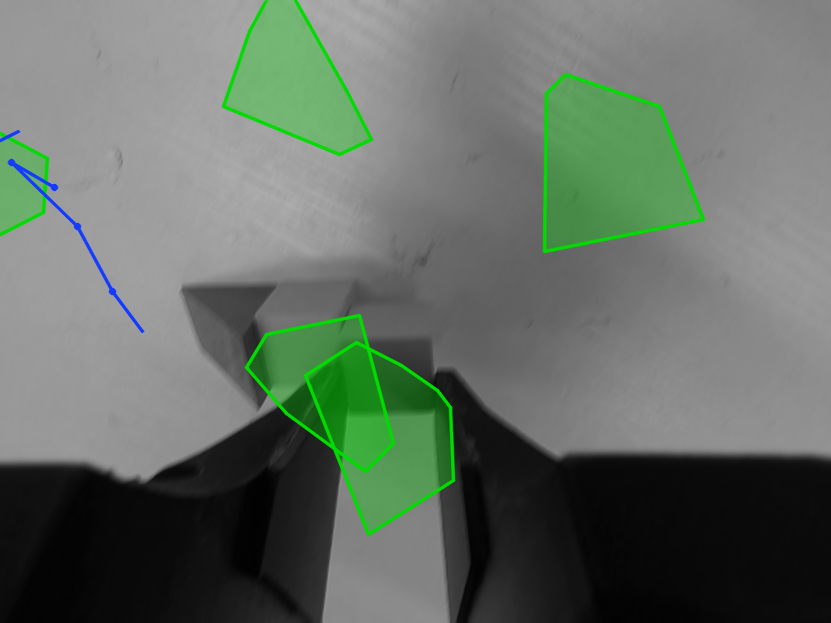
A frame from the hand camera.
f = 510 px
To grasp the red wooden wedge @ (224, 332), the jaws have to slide left.
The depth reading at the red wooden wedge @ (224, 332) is 14.8 cm.
